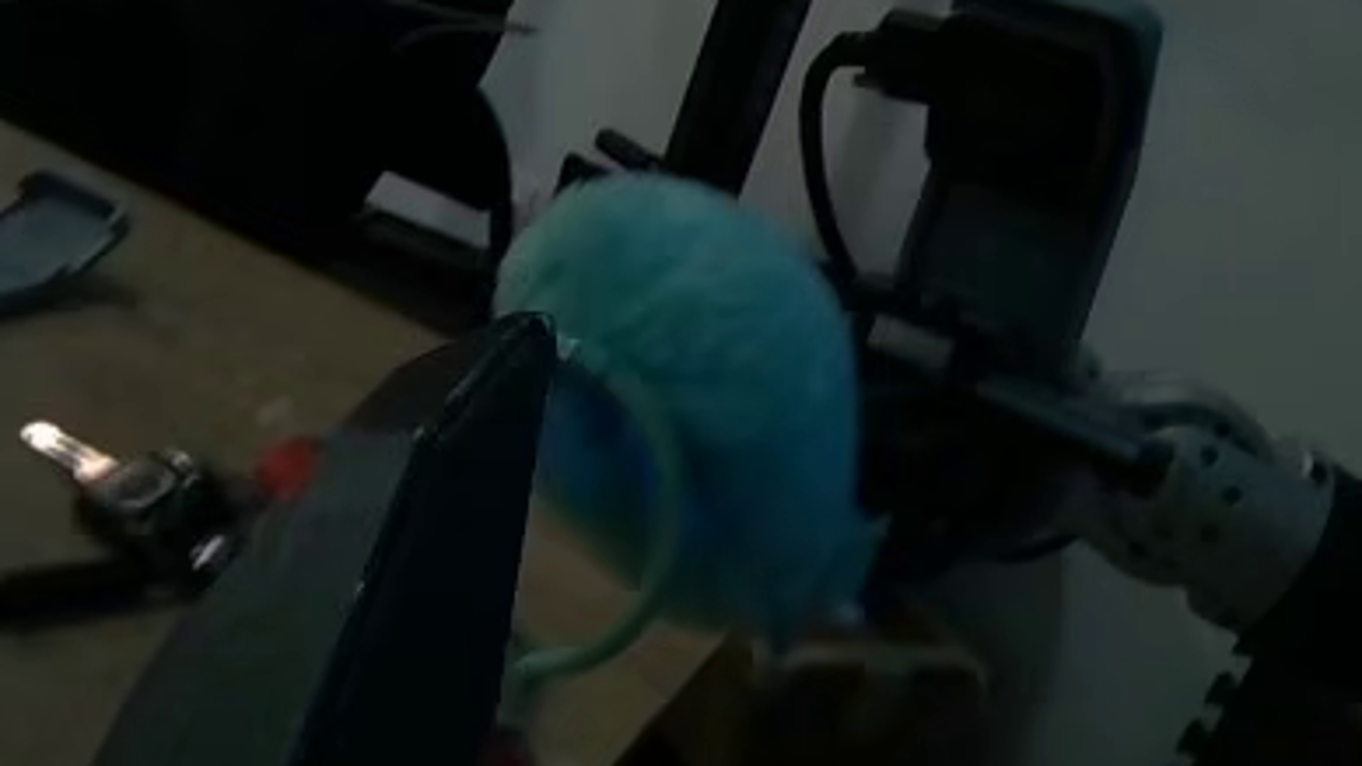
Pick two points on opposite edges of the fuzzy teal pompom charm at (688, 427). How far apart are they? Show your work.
Real size: about 5.9 cm
Endpoints: (674, 180), (699, 620)
Apparent size = sqrt((699 - 674)^2 + (620 - 180)^2) = 441 px
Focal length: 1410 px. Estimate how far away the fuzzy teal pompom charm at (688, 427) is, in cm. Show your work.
Depth = focal length * real size / apparent size = 1410 * 5.9 / 441 = 18.9 cm
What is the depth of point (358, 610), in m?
0.07
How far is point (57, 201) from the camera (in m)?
0.56
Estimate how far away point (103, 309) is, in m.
0.52
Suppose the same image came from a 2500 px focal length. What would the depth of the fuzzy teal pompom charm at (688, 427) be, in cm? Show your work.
Depth = focal length * real size / apparent size = 2500 * 5.9 / 441 = 33.4 cm
